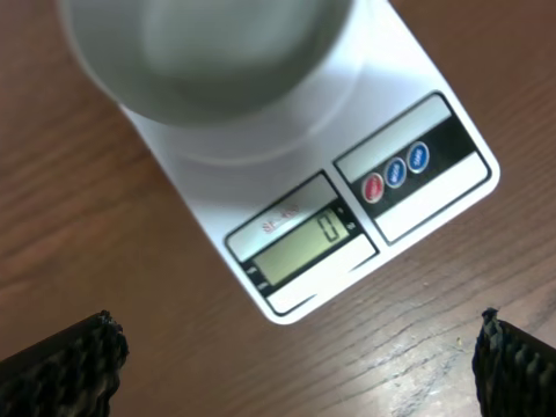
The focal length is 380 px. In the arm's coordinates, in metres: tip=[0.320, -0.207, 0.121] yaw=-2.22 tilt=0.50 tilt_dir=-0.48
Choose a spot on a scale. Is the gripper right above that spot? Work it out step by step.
Scale: pixel (338, 175)
Where the gripper would land: (318, 277)
Offset right in the image ~ 0.010 m
Offset up in the image ~ 0.054 m
Image right, in the arm's axes = (cos(yaw), sin(yaw)) = (cos(-2.22), sin(-2.22)) = (-0.605, -0.797)
Image up, in the arm's axes = (-sin(yaw), cos(yaw)) = (0.797, -0.605)
Move = offset right * image right + offset up * image up = 0.010 * (-0.605, -0.797) + 0.054 * (0.797, -0.605) = (0.037, -0.041) m
New position = tip + move = (0.320, -0.207) + (0.037, -0.041) = (0.357, -0.248) m
Distance to move = sqrt(0.037**2 + (-0.041)**2) = 0.055 m
Lined up (within 0.02 m)? 0.055 >= 0.02, so no
